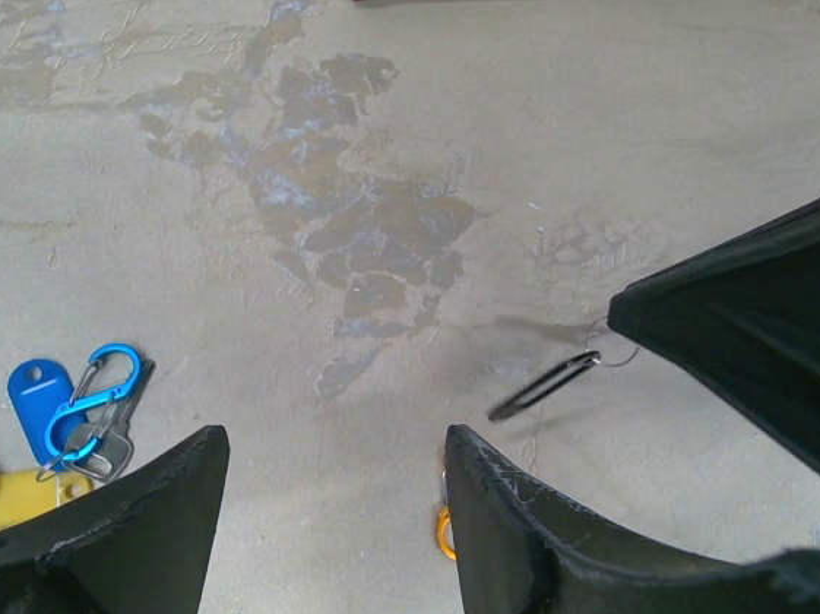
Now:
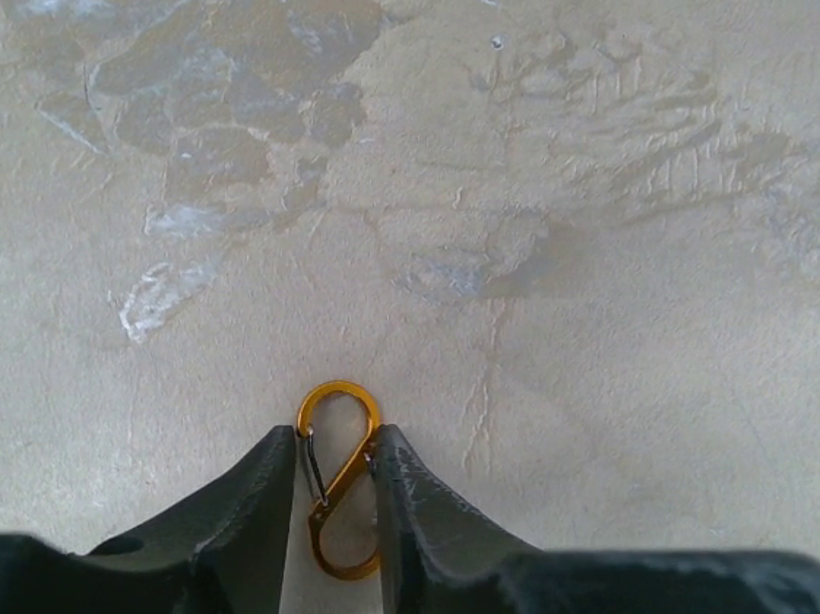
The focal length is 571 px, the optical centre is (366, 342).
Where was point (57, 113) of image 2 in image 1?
[282, 261]
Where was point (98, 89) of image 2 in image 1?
[305, 248]
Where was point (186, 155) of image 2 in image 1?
[356, 289]
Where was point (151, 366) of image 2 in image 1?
[332, 416]
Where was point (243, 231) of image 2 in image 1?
[389, 337]
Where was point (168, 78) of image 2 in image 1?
[347, 243]
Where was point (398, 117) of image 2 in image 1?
[482, 273]
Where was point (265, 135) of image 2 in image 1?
[403, 279]
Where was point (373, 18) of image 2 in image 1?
[468, 213]
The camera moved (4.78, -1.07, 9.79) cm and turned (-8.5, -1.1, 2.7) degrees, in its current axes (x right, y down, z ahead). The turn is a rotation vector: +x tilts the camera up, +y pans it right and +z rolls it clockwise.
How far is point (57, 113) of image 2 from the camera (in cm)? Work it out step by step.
Match in image 1: (282, 261)
Lens distortion: small
With the camera's turn undone = (282, 261) rotated by (8.5, 1.1, -2.7) degrees = (285, 176)
Parallax in x = 285 - 57 = 228 px
Pixels from centre = 285 - 366 = -81 px
Depth = (focal length * move right - pixels from centre * move ahead) / parallax = (571 * 4.78 - (-81) * 9.79) / 228 = (2729.38 - (-792.99)) / 228 = 3522.37 / 228 = 15.4 cm
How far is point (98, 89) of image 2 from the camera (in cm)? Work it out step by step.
Match in image 1: (305, 248)
Lens distortion: small
With the camera's turn undone = (305, 248) rotated by (8.5, 1.1, -2.7) degrees = (308, 161)
Parallax in x = 308 - 98 = 210 px
Pixels from centre = 308 - 366 = -58 px
Depth = (focal length * move right - pixels from centre * move ahead) / parallax = (571 * 4.78 - (-58) * 9.79) / 210 = (2729.38 - (-567.82)) / 210 = 3297.2 / 210 = 15.7 cm
